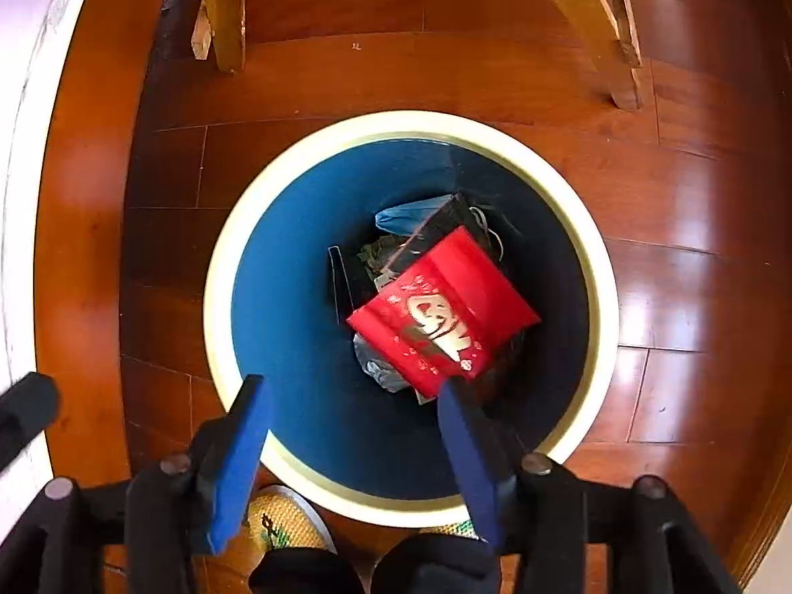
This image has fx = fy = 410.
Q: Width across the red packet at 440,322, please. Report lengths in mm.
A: 104 mm
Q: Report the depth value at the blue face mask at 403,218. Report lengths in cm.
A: 38.6 cm
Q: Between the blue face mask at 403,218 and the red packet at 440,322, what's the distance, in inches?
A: 5.1 in
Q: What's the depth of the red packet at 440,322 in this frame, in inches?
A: 11.5 in
